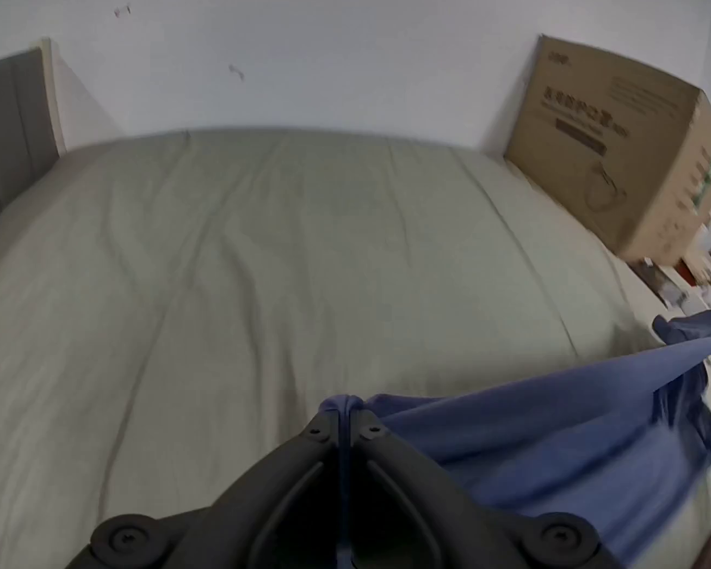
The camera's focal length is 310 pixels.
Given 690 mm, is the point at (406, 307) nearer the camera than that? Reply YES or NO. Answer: YES
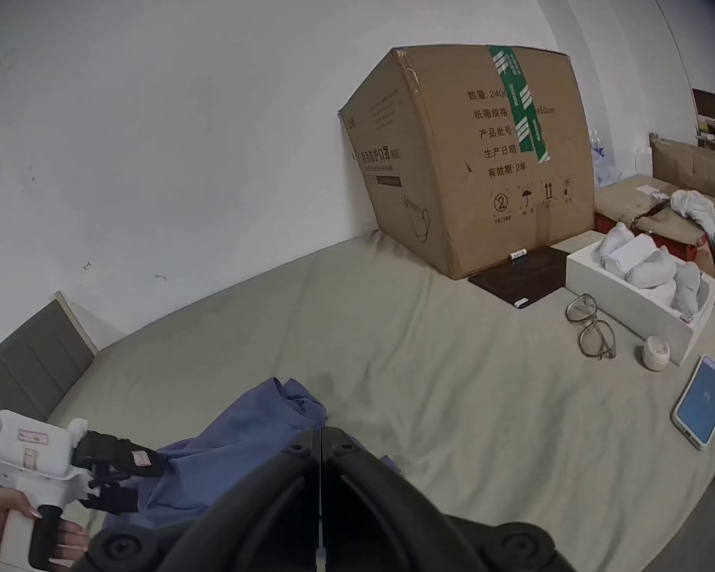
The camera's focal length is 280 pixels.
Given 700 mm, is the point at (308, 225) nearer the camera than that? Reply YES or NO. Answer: NO
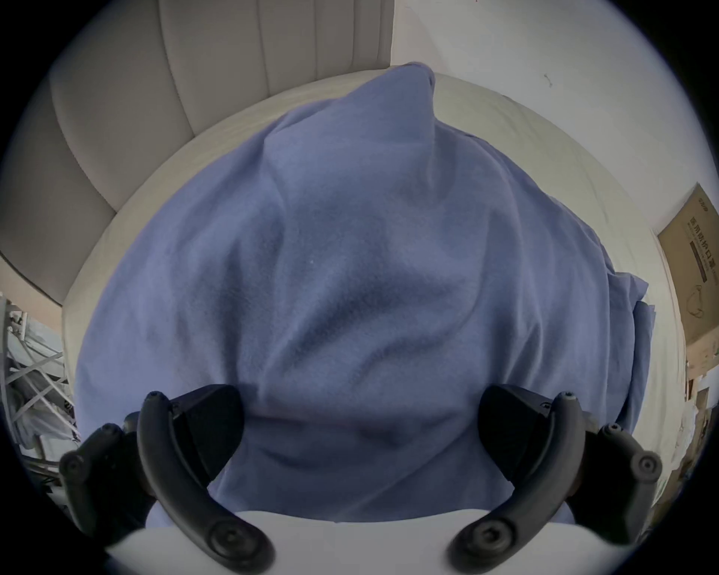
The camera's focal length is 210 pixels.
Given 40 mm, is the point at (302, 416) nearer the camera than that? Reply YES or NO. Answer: NO
